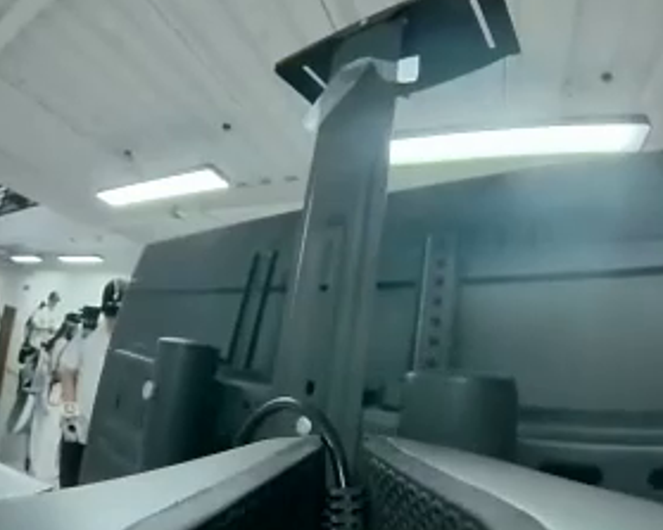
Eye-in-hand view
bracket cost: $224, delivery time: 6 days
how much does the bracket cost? $224
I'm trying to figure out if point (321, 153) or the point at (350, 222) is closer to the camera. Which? the point at (350, 222)
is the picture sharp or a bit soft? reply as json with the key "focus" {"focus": "a bit soft"}
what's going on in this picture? it's a low view looking up at a tall dark post with a flat plate on top, in front of a big dark panel in a room with bright ceiling lights.
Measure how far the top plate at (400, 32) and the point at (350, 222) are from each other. 195 mm
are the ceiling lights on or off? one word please on
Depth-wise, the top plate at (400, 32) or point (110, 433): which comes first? the top plate at (400, 32)
